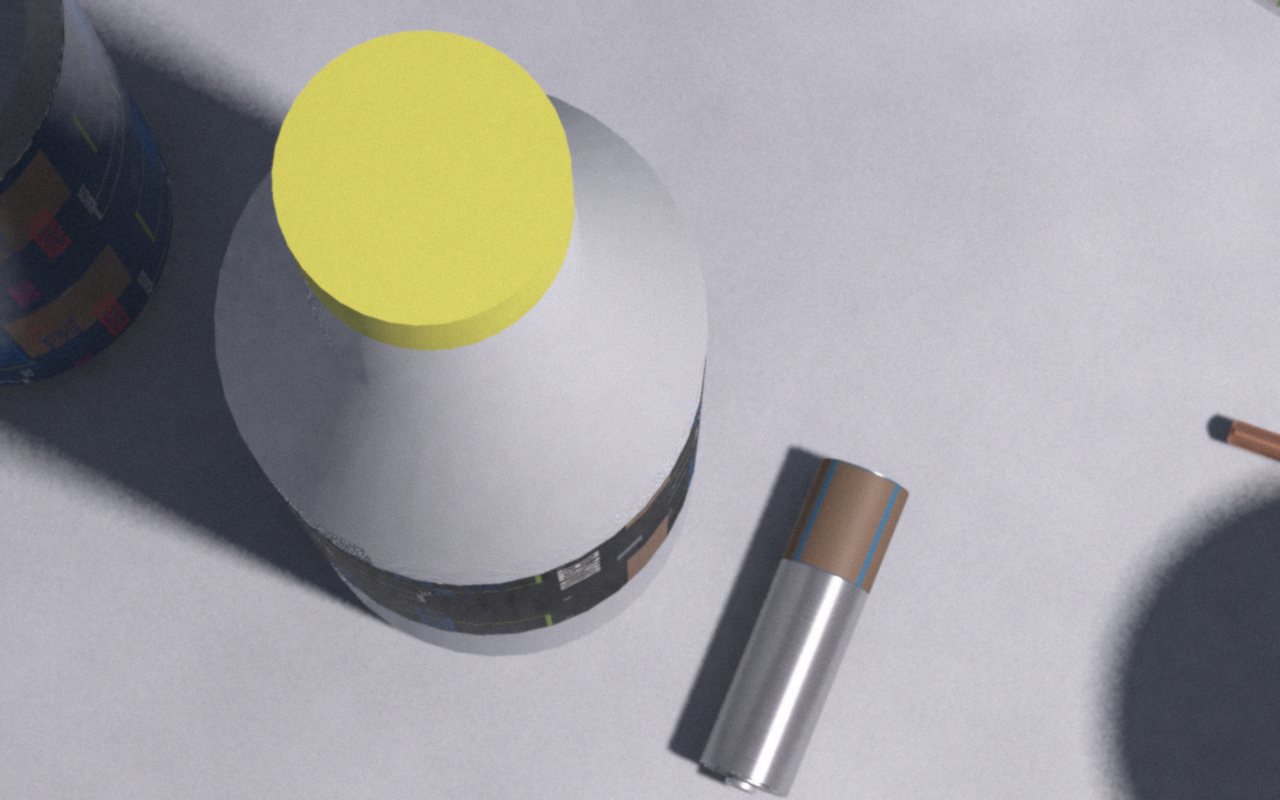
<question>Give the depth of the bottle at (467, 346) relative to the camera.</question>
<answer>Approximately 0.448 m</answer>
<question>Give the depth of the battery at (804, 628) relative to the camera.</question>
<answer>Approximately 0.640 m</answer>
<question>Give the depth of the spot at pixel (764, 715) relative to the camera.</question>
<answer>Approximately 0.638 m</answer>
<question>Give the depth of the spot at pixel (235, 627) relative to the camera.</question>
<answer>Approximately 0.654 m</answer>
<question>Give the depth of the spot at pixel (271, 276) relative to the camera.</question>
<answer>Approximately 0.496 m</answer>
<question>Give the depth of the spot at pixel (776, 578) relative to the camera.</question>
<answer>Approximately 0.646 m</answer>
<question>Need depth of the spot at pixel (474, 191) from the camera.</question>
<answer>Approximately 0.429 m</answer>
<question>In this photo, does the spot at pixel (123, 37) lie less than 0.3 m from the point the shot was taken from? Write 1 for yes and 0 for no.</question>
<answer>0</answer>
